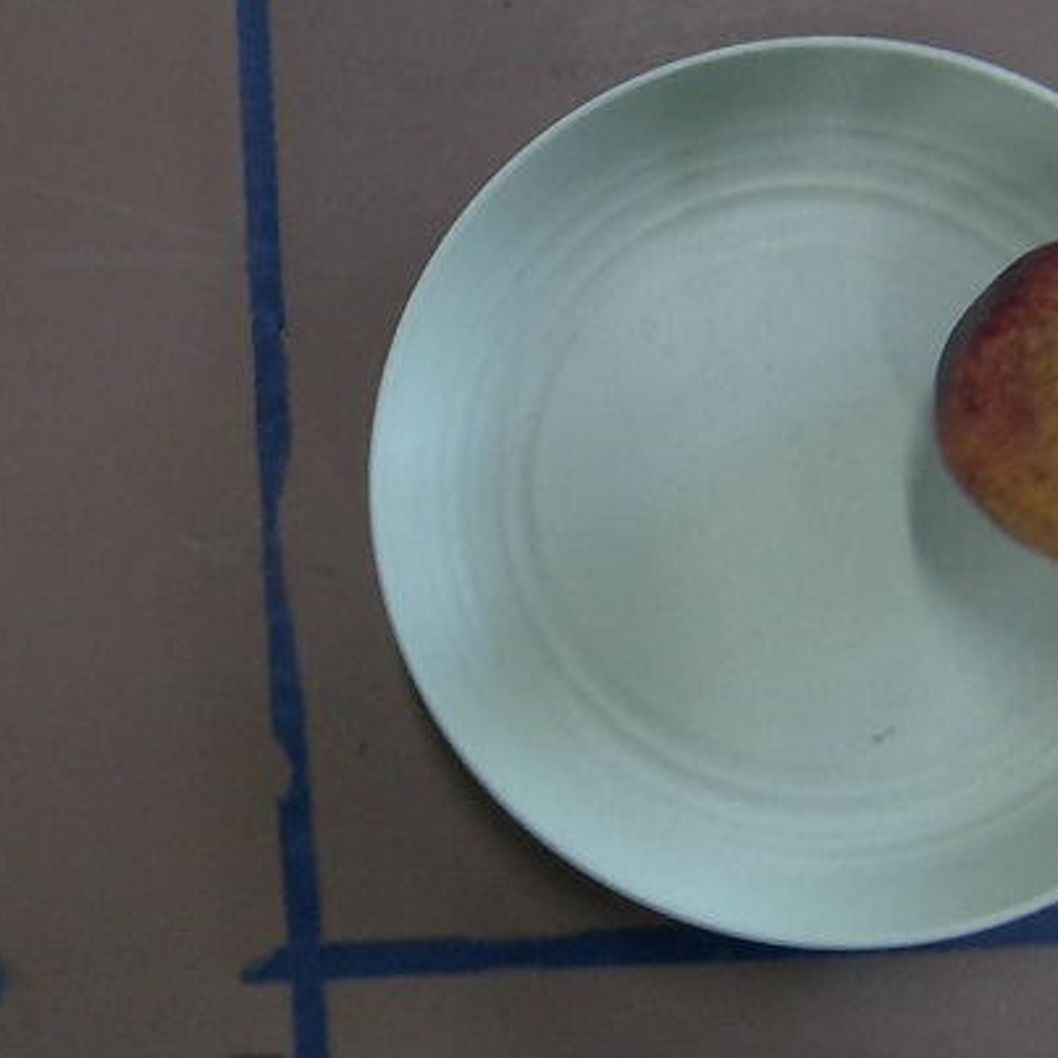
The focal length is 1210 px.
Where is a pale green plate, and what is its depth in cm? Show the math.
Pixel: (712, 623)
Endpoints: (718, 54), (917, 940)
Size in pixels = √((917 - 718)² + (940 - 54)²) = 908 px
Physical size ≈ 22.6 cm
Depth = focal length · physical size / size in pixels = 1210 · 22.6 / 908 = 30.1 cm
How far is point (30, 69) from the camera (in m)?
0.368
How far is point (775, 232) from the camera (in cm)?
33.0
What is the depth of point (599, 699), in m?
0.323
